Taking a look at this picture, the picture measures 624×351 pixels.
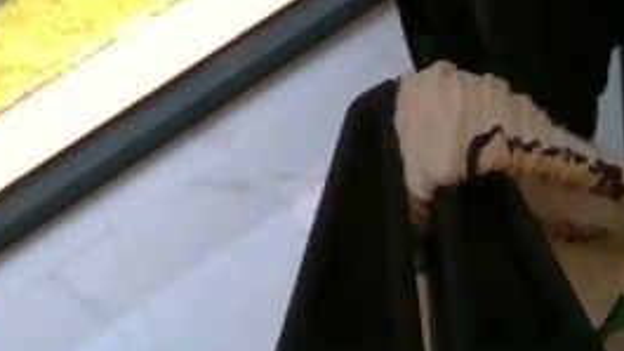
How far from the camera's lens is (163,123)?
1150 mm

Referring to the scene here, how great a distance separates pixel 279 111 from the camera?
1137mm

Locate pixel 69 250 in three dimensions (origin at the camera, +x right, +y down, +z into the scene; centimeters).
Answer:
(-34.0, 10.4, 111.2)

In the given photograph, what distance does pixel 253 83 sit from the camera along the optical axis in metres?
1.172

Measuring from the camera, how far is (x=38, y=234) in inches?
44.99

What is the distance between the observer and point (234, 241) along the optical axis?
104.0 centimetres

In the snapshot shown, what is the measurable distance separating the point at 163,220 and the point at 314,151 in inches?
9.05

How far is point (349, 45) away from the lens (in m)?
1.163

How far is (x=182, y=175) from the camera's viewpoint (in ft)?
3.697

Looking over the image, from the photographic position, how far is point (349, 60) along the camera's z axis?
3.761ft

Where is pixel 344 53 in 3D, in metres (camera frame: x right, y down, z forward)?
(0.050, -0.186, 1.158)

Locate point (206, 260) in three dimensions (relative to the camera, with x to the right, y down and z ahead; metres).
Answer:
(-0.139, 0.109, 1.037)

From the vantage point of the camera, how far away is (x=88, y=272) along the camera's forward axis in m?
1.082
